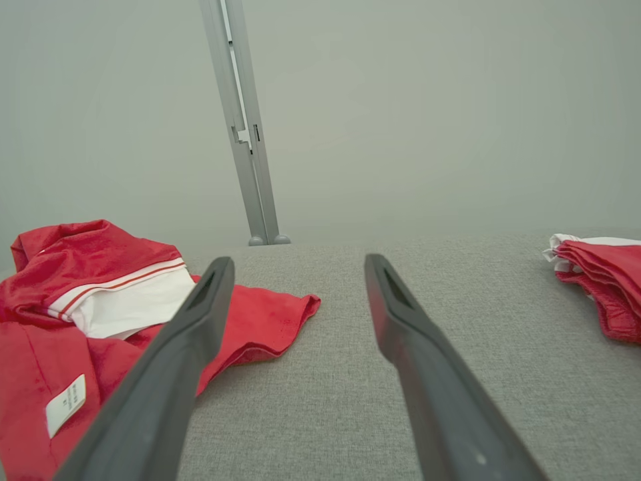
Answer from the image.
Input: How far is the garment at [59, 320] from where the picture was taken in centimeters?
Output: around 28.1 cm
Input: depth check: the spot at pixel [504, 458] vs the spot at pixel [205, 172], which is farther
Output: the spot at pixel [205, 172]
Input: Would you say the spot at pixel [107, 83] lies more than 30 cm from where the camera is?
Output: yep
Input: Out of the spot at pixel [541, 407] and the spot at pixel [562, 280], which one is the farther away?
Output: the spot at pixel [562, 280]
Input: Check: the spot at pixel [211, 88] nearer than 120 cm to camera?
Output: yep
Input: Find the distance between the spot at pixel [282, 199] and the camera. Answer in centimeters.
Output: around 75.9 cm
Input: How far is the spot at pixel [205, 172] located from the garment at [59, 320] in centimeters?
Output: around 51.7 cm
